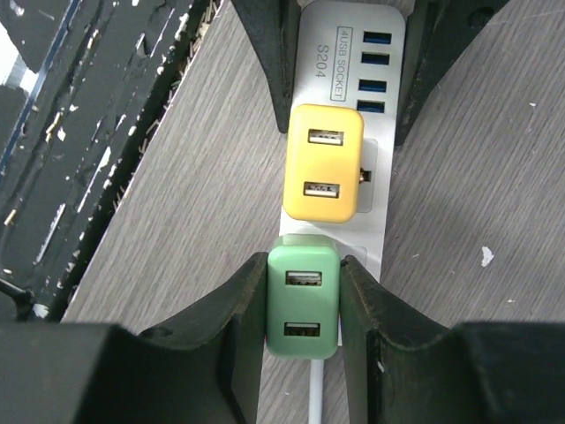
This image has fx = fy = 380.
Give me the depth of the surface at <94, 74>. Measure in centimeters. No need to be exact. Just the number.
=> 22
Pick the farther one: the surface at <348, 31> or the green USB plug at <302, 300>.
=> surface at <348, 31>
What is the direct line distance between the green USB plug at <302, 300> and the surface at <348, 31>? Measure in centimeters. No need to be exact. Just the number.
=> 12
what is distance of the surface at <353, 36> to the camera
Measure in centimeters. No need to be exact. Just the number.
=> 17
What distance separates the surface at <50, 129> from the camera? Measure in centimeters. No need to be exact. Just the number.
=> 22
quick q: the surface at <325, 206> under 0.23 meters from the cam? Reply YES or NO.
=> YES
